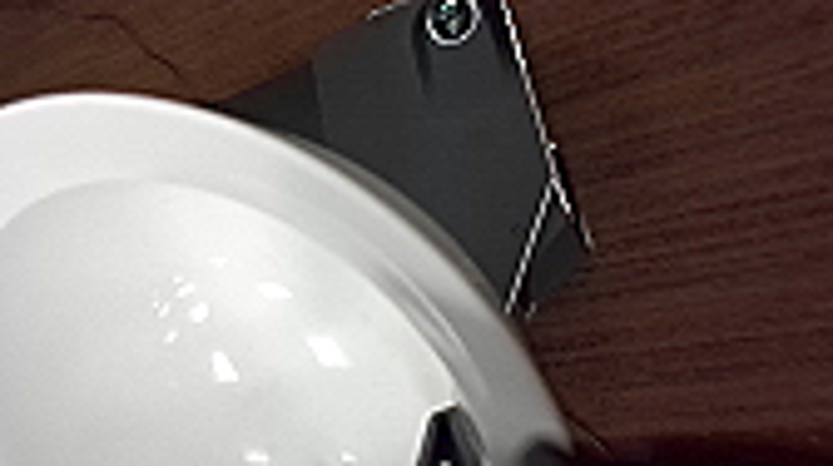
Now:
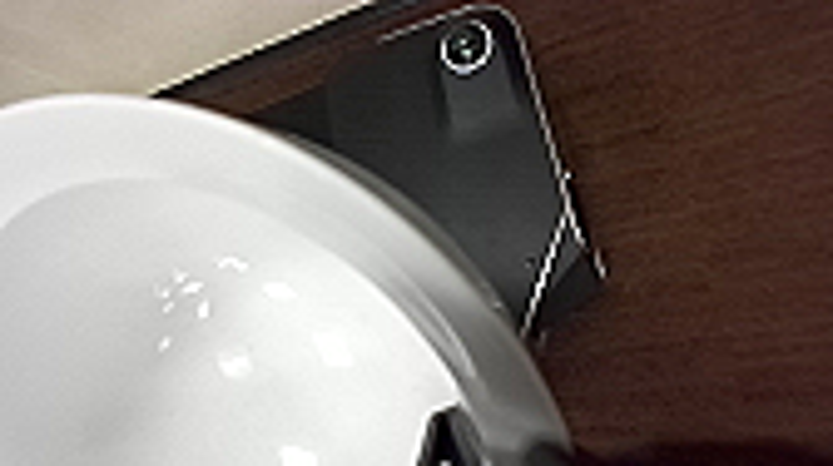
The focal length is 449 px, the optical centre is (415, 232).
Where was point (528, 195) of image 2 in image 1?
[513, 165]
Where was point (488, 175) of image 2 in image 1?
[474, 147]
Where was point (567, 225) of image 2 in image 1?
[552, 194]
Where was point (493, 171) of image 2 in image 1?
[479, 142]
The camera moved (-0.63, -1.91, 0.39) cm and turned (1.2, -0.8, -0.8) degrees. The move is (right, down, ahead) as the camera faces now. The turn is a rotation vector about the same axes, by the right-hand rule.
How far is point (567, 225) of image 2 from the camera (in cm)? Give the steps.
Same point in image 1: (552, 194)
Lens distortion: small
Corrected for the turn = (552, 194) rotated by (-1.2, 0.8, 0.8) degrees = (559, 205)
Parallax in y = 205 − 225 = -20 px
Pixels from centre = 205 − 232 = -27 px
Depth = (focal length × move down − pixels from centre × move ahead) / parallax = (449 × (-1.91) − (-27) × 0.39) / (-20) = (-857.59 − (-10.53)) / (-20) = -847.06 / (-20) = 42.4 cm
